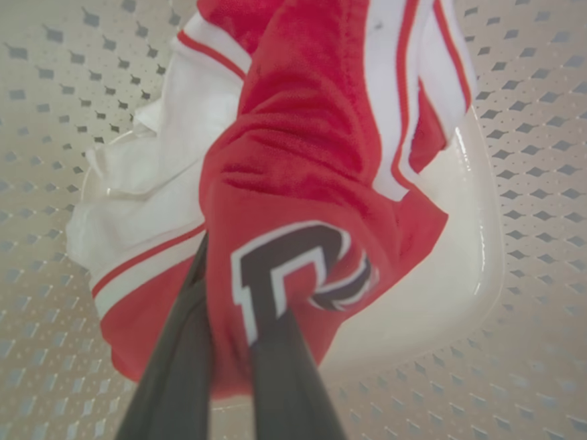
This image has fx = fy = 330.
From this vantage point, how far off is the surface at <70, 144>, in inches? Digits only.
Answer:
5.6
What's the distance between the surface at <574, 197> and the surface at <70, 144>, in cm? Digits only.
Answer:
26.1
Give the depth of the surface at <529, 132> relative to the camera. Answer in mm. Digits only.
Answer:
204
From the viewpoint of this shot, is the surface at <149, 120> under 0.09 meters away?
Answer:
No
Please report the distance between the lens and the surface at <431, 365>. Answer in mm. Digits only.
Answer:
227
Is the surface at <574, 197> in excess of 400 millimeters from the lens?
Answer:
No
